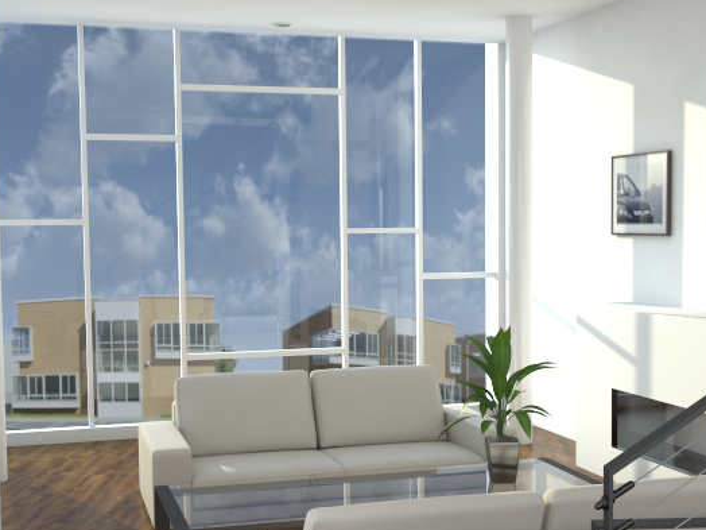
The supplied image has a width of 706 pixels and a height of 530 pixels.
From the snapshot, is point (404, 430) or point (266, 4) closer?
point (404, 430)

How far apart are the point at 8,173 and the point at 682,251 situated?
3788mm

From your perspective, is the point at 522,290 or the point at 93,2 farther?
the point at 522,290

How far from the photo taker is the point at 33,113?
22.9 feet

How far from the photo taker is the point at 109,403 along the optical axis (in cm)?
714

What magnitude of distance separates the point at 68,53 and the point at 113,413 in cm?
211

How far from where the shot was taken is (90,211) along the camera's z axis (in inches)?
278

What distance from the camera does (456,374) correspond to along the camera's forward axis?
25.4 feet

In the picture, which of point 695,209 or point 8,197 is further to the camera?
point 8,197

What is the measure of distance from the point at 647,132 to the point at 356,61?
7.16 feet

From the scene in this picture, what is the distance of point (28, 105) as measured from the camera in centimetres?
697

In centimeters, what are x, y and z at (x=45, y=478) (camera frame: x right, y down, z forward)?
(-154, 107, 606)

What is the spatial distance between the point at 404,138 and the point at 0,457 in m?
3.16

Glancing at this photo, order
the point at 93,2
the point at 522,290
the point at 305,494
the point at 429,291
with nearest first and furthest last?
the point at 305,494 → the point at 93,2 → the point at 522,290 → the point at 429,291

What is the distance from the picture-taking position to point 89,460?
6483 mm

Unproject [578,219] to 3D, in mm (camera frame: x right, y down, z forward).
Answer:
(1279, -259, 6722)

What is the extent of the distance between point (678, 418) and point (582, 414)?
404 centimetres

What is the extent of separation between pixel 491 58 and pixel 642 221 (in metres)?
2.13

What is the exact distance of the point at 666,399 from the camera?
524 cm

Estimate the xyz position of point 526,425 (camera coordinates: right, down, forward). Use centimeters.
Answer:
(63, 58, 430)

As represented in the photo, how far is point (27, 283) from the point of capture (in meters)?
6.99

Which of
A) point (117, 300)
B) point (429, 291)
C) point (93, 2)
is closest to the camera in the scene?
point (93, 2)

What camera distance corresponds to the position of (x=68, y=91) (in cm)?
702
